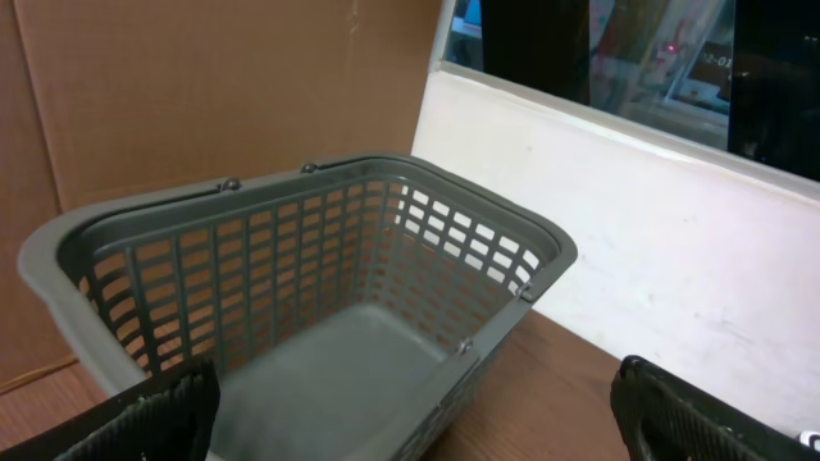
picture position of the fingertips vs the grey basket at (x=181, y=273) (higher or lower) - lower
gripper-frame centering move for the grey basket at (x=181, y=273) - left by 21.5 centimetres, down by 13.2 centimetres
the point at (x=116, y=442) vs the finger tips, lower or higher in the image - lower
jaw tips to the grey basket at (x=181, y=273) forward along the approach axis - 25.6 centimetres
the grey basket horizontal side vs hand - left
